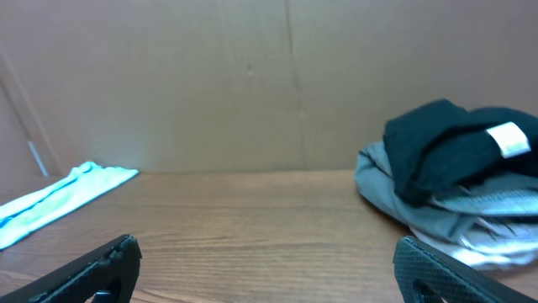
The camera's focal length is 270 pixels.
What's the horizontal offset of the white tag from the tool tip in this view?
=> right 10.3 inches
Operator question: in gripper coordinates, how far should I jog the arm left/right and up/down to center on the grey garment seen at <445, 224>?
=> right 8.2 inches, then down 5.5 inches
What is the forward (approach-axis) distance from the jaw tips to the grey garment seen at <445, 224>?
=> about 7.1 inches
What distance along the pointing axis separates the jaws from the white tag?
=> about 8.0 inches
